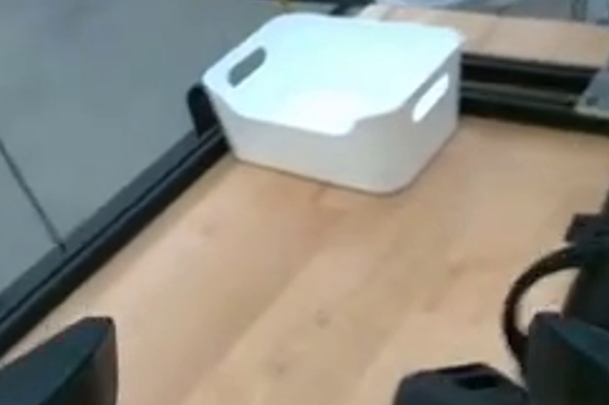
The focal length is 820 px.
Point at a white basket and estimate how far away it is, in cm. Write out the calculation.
Location: (333, 89)
Edge pixels: (204, 88), (456, 114)
Size in pixels = √((456 − 204)² + (114 − 88)²) = 253 px
True size ≈ 21.7 cm
Distance from the camera = focal length × true size / size in pixels = 820 × 21.7 / 253 = 70.3 cm
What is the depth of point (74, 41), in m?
3.240
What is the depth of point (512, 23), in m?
0.817
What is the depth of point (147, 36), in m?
3.105
